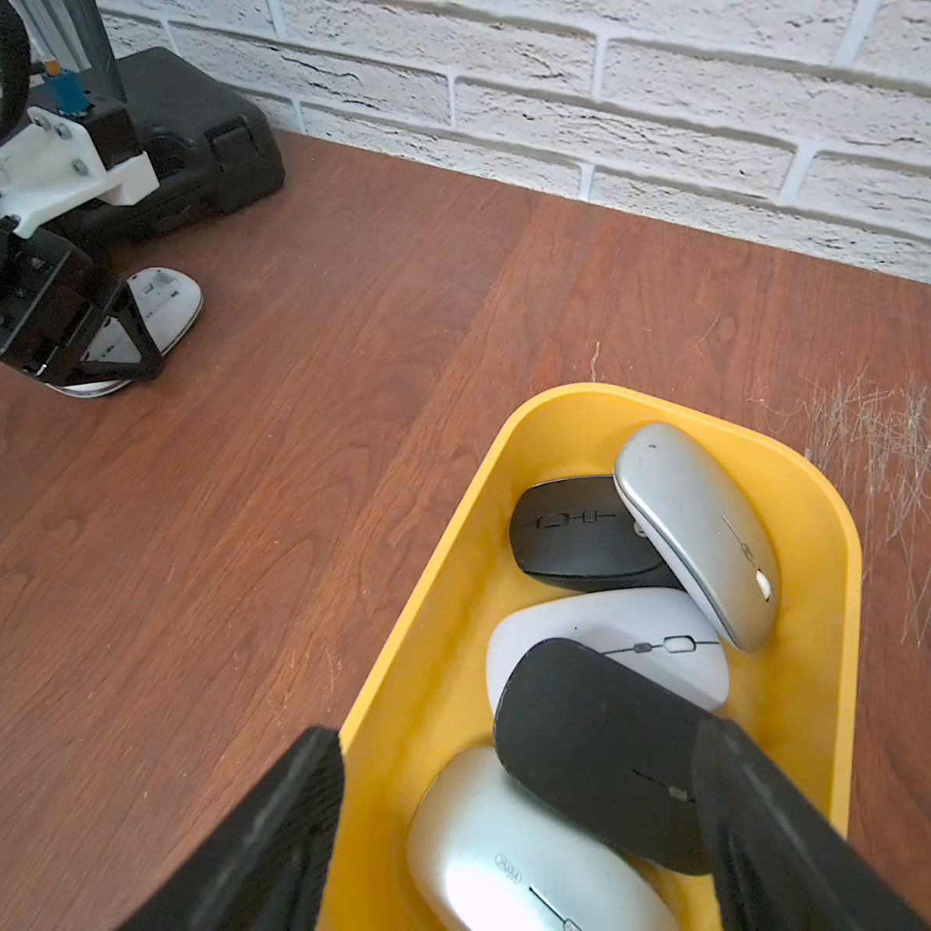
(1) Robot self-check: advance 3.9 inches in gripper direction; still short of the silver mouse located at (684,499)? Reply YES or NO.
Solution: YES
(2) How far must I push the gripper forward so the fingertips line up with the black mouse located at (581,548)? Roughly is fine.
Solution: roughly 6 inches
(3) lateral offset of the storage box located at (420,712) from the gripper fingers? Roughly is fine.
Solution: left: 2 inches
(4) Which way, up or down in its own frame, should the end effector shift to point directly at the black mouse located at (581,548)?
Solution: down
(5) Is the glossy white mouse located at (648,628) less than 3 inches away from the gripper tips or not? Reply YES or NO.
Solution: NO
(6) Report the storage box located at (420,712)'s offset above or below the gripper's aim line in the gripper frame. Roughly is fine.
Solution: down: 5 inches
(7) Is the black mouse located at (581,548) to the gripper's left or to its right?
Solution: right
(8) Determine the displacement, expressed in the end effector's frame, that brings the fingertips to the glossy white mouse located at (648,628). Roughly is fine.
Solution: right: 2 inches, down: 3 inches, forward: 5 inches
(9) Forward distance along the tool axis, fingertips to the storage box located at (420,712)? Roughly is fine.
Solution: roughly 4 inches
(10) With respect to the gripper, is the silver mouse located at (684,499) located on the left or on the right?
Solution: right
